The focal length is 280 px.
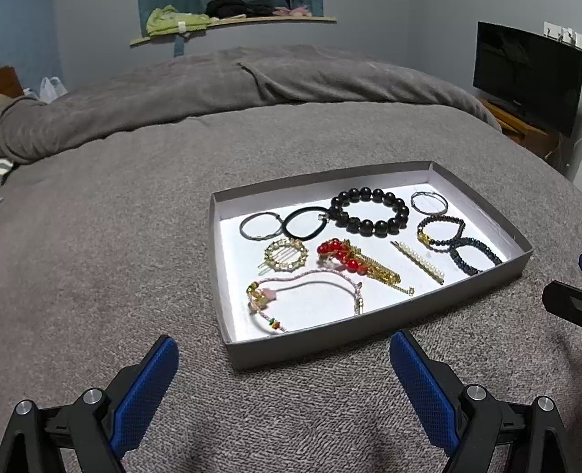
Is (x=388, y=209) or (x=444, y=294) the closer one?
(x=444, y=294)

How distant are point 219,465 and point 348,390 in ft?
0.31

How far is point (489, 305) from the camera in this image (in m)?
0.20

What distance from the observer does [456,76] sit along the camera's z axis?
1.55 metres

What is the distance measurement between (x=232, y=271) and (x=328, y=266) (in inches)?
3.40

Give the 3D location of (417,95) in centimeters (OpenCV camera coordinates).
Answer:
(38.1, -43.5, 71.8)

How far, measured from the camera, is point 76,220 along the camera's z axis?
1.150 ft

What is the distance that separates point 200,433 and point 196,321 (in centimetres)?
9.5

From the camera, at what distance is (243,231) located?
29.5cm

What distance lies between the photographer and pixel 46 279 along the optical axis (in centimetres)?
25.6

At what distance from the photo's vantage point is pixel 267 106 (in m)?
0.70

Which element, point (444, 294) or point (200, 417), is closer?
point (200, 417)

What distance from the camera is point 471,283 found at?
0.19 metres

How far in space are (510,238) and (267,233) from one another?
26.7 centimetres

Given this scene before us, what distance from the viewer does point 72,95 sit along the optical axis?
2.848 feet

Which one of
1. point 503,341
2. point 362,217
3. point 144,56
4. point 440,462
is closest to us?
point 440,462

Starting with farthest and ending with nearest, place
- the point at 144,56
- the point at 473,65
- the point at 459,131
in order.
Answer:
the point at 144,56 > the point at 473,65 > the point at 459,131

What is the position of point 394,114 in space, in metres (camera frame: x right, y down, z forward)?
(0.260, -0.310, 0.629)

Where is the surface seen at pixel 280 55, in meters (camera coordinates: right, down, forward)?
(-0.040, -0.786, 1.039)

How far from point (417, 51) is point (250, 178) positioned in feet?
8.08

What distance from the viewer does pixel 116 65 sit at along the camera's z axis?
1623 millimetres

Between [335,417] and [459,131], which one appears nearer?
[335,417]

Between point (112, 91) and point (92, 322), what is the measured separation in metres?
0.98
